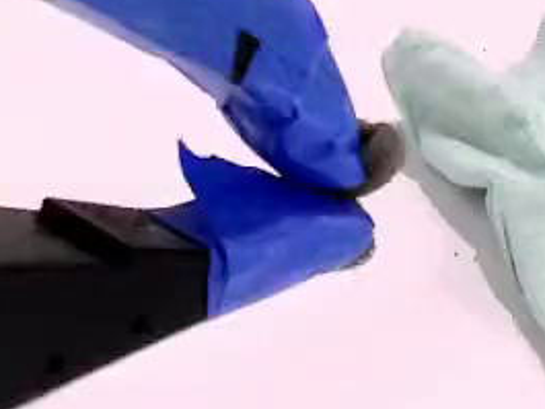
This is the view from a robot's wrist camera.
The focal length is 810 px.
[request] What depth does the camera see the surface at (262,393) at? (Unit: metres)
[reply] 0.168 metres
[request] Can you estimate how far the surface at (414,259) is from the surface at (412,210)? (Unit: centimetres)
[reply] 2.2 centimetres
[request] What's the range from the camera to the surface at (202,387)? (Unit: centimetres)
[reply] 17.5 centimetres
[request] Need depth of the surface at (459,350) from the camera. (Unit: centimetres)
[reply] 16.0 centimetres
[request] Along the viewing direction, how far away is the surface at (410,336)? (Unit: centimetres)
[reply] 16.9 centimetres
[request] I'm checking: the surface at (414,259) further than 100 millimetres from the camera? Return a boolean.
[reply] true
